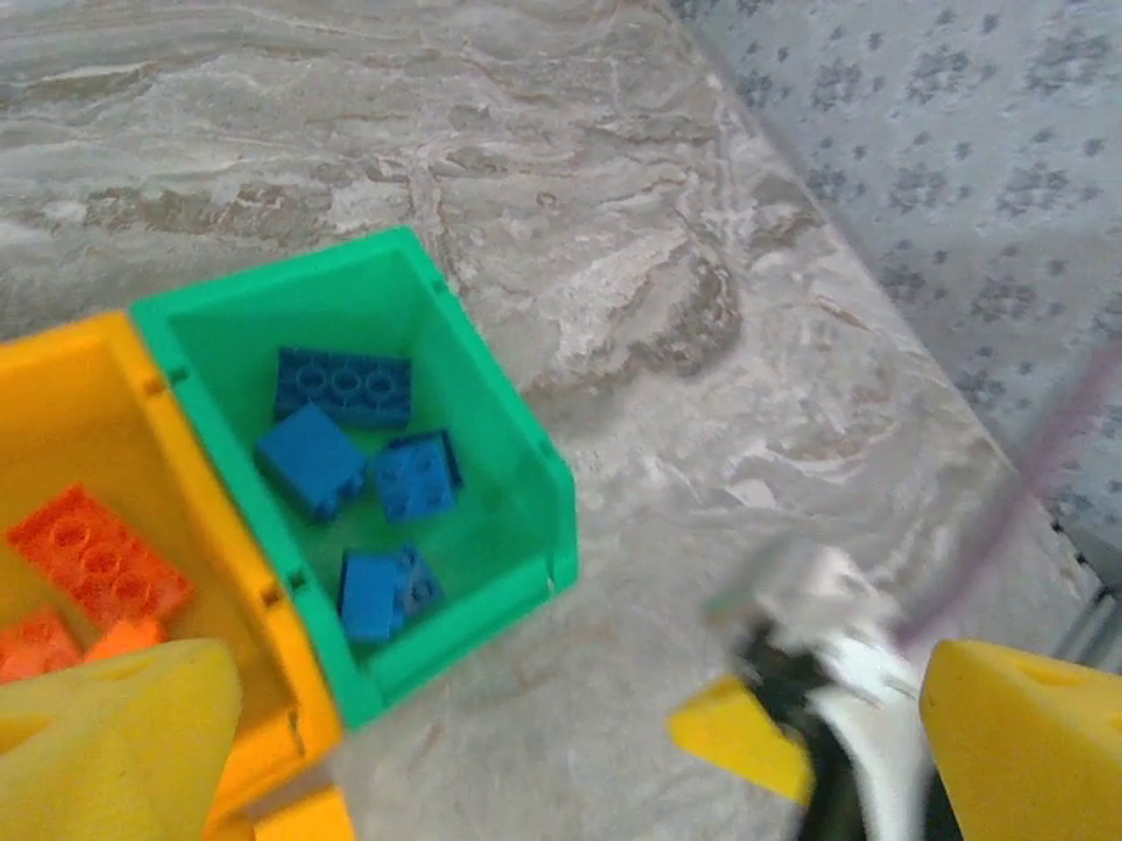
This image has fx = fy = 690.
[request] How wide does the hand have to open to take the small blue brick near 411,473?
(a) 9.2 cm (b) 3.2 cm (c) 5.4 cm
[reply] (b) 3.2 cm
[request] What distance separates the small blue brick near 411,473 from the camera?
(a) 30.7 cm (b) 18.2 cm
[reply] (a) 30.7 cm
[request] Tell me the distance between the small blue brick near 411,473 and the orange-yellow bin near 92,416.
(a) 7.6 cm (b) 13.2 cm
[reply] (b) 13.2 cm
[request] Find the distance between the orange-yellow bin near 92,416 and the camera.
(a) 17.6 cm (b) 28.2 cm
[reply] (b) 28.2 cm
